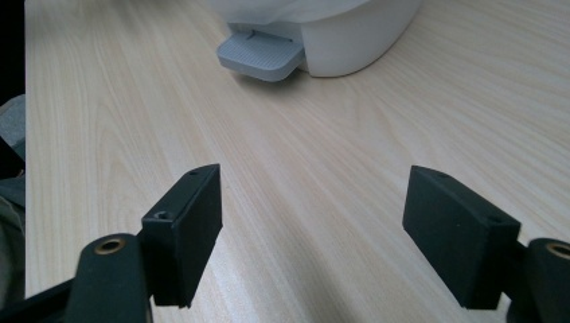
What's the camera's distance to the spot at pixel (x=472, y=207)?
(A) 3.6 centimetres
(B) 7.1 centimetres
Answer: (B)
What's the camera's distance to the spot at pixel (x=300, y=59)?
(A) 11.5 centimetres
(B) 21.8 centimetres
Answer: (B)
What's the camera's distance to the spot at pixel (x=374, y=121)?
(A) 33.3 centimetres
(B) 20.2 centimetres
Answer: (B)
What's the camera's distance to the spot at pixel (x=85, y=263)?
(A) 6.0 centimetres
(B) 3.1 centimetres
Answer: (A)
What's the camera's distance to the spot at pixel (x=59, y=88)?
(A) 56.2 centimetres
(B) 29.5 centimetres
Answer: (B)
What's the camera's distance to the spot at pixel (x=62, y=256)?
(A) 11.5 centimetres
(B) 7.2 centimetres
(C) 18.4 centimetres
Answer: (C)
